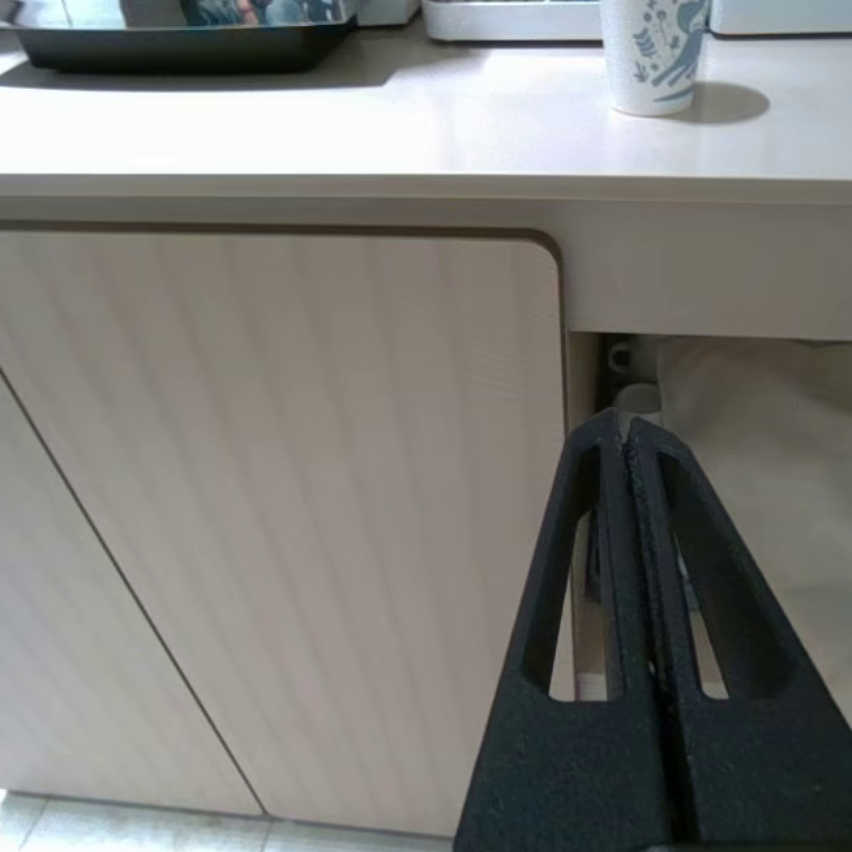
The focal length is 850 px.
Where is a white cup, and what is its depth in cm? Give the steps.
Pixel: (662, 41)
Edges: (606, 58), (698, 58)
Span in pixels = 698 - 606 = 92 px
Real span ≈ 5.5 cm
Depth = focal length * real span / span in pixels = 850 * 5.5 / 92 = 50.8 cm
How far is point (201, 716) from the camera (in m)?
0.931
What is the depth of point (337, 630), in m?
0.782
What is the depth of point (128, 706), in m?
0.932
